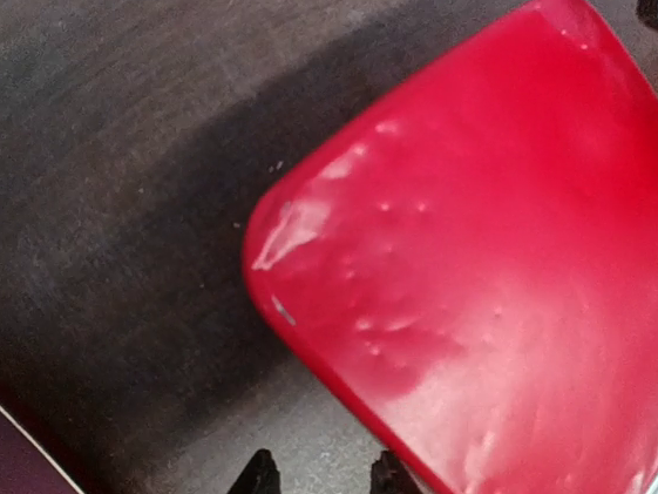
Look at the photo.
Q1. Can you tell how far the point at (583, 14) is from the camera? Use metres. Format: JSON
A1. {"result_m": 0.123}

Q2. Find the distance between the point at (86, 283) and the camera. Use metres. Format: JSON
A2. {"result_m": 0.131}

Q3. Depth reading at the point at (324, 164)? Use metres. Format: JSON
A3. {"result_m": 0.088}

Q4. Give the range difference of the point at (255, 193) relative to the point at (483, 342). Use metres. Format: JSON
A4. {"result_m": 0.057}

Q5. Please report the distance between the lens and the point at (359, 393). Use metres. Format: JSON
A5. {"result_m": 0.083}

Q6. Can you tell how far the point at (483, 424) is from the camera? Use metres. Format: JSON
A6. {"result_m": 0.090}

